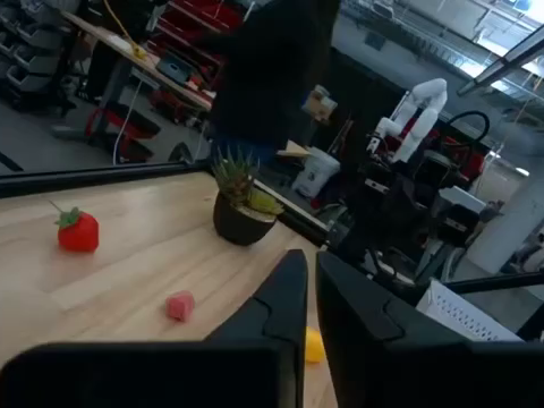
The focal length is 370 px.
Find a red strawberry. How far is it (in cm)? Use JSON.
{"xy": [76, 222], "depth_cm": 35.3}
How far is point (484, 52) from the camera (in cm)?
401.2
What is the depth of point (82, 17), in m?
2.60
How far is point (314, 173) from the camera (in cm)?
512.7
